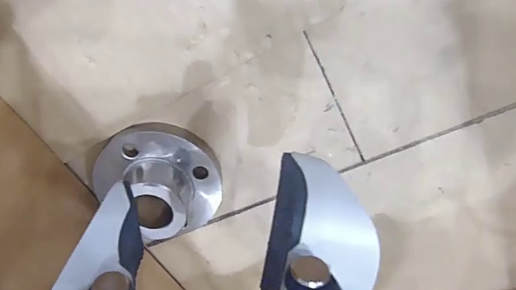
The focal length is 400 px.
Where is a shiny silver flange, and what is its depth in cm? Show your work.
Pixel: (173, 174)
Endpoints: (114, 135), (206, 222)
Span in pixels = √((206 − 114)² + (222 − 135)²) = 127 px
Physical span ≈ 5.8 cm
Distance = focal length × physical span ÷ span in pixels = 400 × 5.8 ÷ 127 = 18.3 cm
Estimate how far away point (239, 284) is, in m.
0.227
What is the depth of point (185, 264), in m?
0.220
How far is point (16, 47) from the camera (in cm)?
15.5
